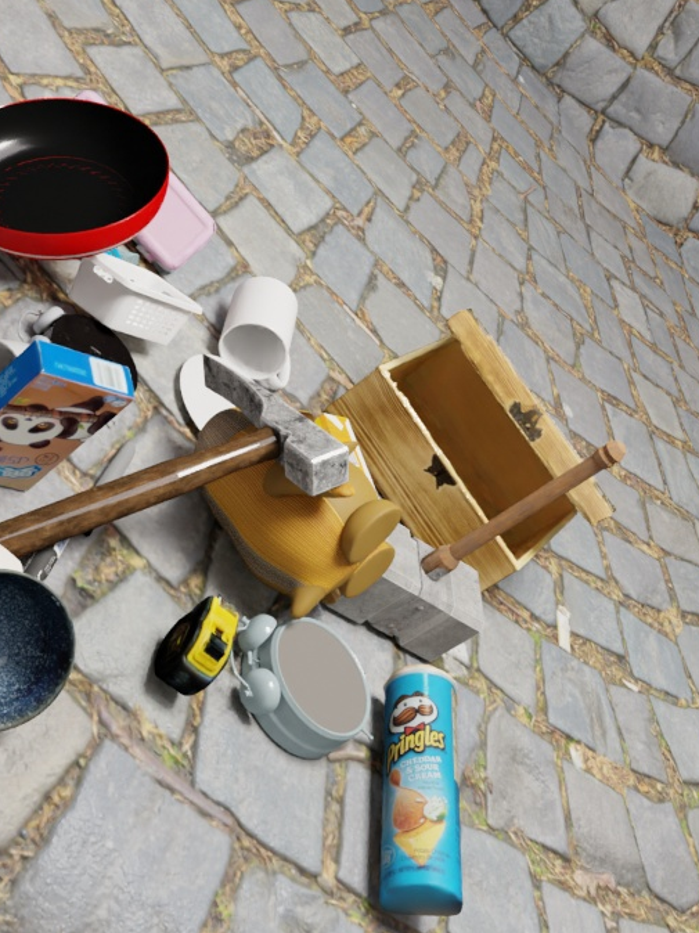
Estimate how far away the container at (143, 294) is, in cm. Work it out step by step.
Edge pixels: (77, 270), (182, 327)
True size across the line of sight ≈ 11.4 cm
Apparent size = sqrt((182 - 77)^2 + (327 - 270)^2) = 119 px
Focal length ≈ 1270 px
Distance from the camera = focal length * true size / apparent size = 1270 * 11.4 / 119 = 121.7 cm
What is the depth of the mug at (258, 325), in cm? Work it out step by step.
Edge pixels: (264, 276), (264, 385)
True size across the line of sight ≈ 11.9 cm
Apparent size = 385 - 276 = 109 px
Distance from the camera = focal length * true size / apparent size = 1270 * 11.9 / 109 = 138.7 cm
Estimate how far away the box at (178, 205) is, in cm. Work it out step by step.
Edge pixels: (75, 96), (204, 247)
True size across the line of sight ≈ 21.1 cm
Apparent size = sqrt((204 - 75)^2 + (247 - 96)^2) = 199 px
Distance from the camera = focal length * true size / apparent size = 1270 * 21.1 / 199 = 134.7 cm
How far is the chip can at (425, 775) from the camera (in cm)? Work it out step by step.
Edge pixels: (420, 664), (420, 914)
True size across the line of sight ≈ 22.6 cm
Apparent size = 914 - 664 = 250 px
Distance from the camera = focal length * true size / apparent size = 1270 * 22.6 / 250 = 114.8 cm
